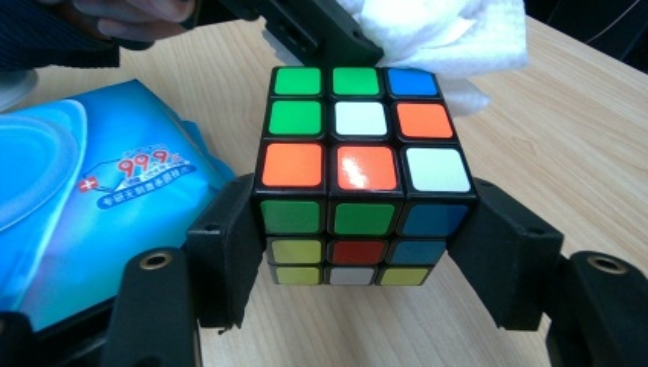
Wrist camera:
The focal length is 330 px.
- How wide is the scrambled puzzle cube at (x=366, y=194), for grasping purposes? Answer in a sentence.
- From the image, the width of the scrambled puzzle cube at (x=366, y=194) is estimated at 49 millimetres.
